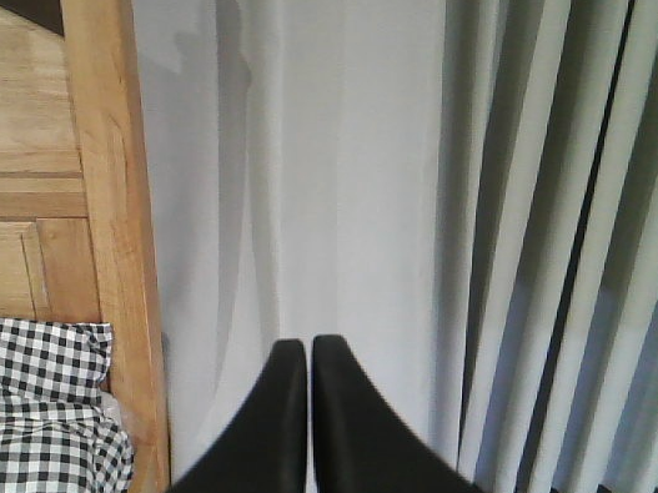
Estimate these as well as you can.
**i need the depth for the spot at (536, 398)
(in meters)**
about 1.145 m

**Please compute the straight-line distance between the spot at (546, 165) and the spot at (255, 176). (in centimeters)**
about 47.8 cm

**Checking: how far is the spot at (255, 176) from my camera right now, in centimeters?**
about 83.2 cm

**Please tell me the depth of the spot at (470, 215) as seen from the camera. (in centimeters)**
about 95.6 cm

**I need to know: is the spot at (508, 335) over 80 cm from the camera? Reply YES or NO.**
YES

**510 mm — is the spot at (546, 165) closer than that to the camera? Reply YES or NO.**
NO

